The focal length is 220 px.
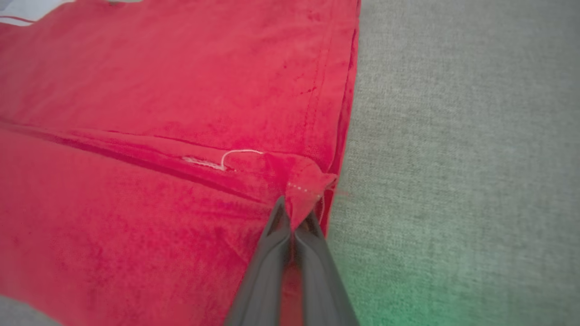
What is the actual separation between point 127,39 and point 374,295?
0.236m

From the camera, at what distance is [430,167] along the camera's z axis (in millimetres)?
106

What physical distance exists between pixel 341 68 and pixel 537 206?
0.372 feet

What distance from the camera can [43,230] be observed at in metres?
0.116

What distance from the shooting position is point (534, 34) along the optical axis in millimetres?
133

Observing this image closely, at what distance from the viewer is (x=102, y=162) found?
12.5cm

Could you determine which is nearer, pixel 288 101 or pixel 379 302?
pixel 379 302

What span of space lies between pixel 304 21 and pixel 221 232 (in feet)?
0.461

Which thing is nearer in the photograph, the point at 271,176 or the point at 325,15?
the point at 271,176

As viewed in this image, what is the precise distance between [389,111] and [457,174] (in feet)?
0.148

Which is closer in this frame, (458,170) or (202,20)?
(458,170)

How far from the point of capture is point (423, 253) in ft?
0.303

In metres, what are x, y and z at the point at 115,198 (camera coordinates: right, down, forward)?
(-0.091, 0.019, 0.115)

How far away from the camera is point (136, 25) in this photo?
6.99 inches

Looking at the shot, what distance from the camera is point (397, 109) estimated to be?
0.121m

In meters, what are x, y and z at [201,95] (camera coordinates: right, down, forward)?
(-0.052, -0.040, 0.133)

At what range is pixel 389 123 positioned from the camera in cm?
11.8

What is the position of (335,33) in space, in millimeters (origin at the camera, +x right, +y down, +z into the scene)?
(29, -81, 141)

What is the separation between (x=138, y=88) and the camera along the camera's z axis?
0.145m

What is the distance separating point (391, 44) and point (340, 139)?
8.1 cm

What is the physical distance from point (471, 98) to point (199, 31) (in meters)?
0.178
